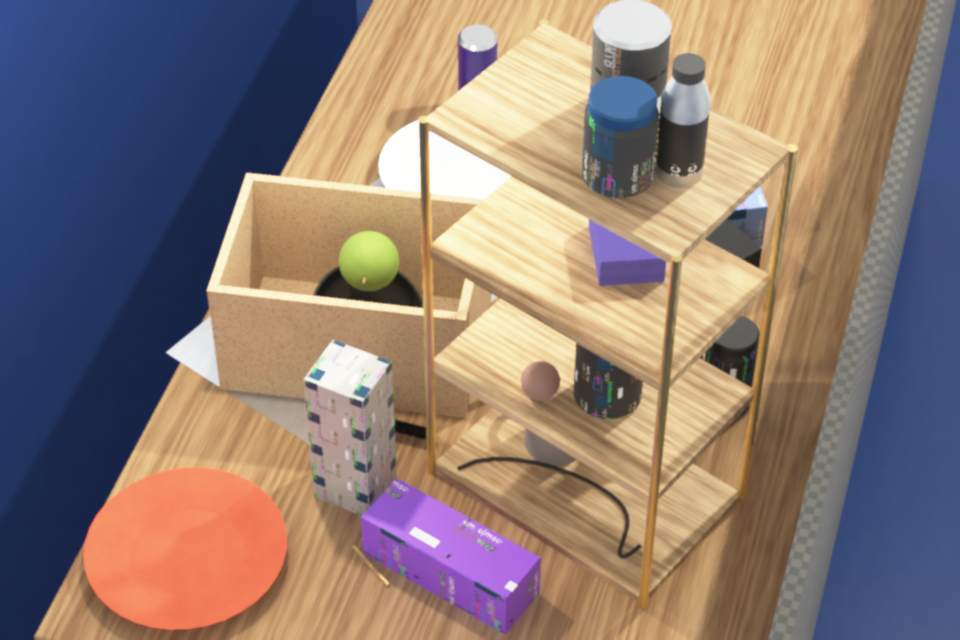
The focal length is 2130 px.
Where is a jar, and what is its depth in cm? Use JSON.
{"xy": [620, 137], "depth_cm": 194.5}
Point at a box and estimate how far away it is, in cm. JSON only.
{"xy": [350, 427], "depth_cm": 232.5}
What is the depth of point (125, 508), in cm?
242.2
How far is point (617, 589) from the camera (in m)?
2.365
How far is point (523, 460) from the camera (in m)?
2.470
